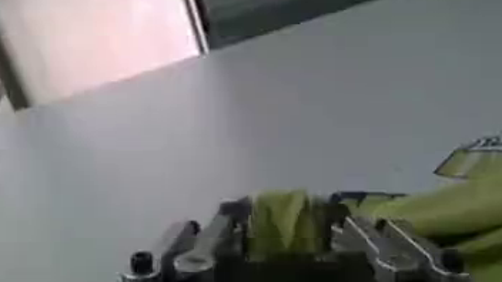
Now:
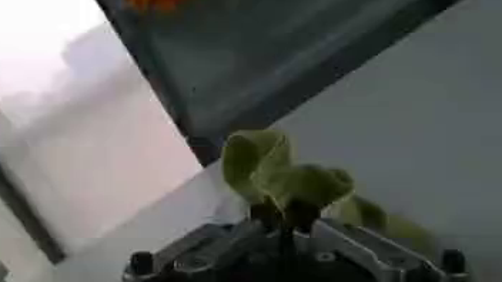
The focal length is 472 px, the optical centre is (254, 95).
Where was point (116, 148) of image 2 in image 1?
[105, 14]
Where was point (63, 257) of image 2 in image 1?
[26, 106]
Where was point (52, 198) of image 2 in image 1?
[28, 46]
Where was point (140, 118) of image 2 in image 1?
out of view
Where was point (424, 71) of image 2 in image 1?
[499, 4]
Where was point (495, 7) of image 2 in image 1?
out of view
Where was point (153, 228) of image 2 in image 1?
[191, 81]
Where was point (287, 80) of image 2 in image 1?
out of view
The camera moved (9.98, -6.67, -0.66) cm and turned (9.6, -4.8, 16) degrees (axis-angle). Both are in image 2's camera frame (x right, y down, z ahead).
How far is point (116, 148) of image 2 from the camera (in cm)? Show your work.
In image 1: (105, 14)
Lens distortion: small
Without the rotation = (105, 14) rotated by (-9.6, 4.8, -16) degrees = (143, 131)
Disparity in x = 143 - 116 = 27 px
Pixels from centre = 143 - 254 = -111 px
Depth = (focal length · move right - pixels from centre · move ahead) / disparity = (472 · 9.98 - (-111) · (-0.66)) / 27 = (4710.56 - 73.26) / 27 = 4637.3 / 27 = 171.8 cm
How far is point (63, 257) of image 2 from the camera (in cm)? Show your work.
In image 1: (26, 106)
Lens distortion: small
Without the rotation = (26, 106) rotated by (-9.6, 4.8, -16) degrees = (89, 241)
Disparity in x = 89 - 63 = 26 px
Pixels from centre = 89 - 254 = -165 px
Depth = (focal length · move right - pixels from centre · move ahead) / disparity = (472 · 9.98 - (-165) · (-0.66)) / 26 = (4710.56 - 108.9) / 26 = 4601.66 / 26 = 177.0 cm
